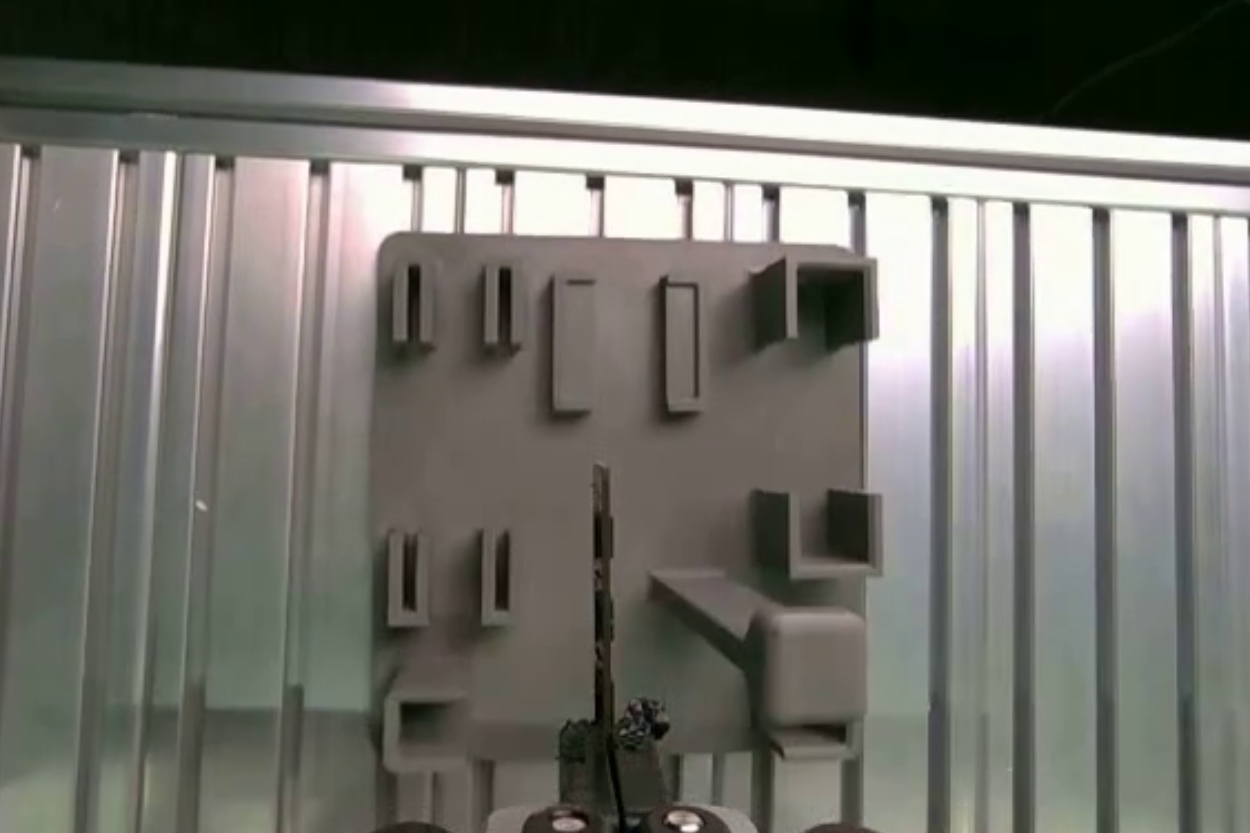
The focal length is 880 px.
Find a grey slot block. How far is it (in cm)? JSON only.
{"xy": [835, 540], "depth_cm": 36.3}
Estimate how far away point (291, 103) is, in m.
0.371
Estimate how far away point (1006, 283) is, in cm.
39.8
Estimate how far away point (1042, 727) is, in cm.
38.6
